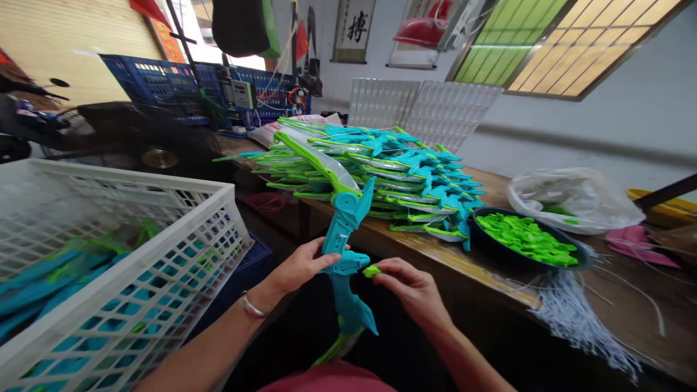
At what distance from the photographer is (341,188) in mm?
292

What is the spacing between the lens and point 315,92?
141.7cm

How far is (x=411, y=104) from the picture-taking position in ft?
3.009

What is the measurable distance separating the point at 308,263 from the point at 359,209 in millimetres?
140

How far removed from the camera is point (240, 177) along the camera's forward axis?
1.579 meters

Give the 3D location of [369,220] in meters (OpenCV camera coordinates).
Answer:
(0.099, 0.110, 0.601)

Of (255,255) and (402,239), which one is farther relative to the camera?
(255,255)

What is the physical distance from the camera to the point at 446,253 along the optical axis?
1.747ft

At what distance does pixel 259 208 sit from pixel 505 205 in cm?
166.9

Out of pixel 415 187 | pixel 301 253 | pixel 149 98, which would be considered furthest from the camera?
pixel 149 98

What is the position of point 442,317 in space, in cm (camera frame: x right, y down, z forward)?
(14.3, 22.4, 24.2)

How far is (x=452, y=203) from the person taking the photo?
559 mm

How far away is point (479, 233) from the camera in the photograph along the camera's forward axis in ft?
1.774

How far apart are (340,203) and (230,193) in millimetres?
405

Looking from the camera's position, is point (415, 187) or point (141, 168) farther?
point (141, 168)

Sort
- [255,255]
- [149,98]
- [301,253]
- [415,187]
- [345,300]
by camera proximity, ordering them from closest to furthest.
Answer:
[301,253] < [345,300] < [415,187] < [255,255] < [149,98]

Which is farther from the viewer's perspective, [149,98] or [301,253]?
[149,98]

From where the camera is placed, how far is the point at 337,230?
300 millimetres

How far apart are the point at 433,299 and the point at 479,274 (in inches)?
13.58

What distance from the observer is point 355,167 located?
1.831ft

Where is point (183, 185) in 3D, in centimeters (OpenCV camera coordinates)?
(-48.4, -4.4, 52.9)

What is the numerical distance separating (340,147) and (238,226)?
20.79 inches

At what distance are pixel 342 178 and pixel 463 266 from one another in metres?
0.506
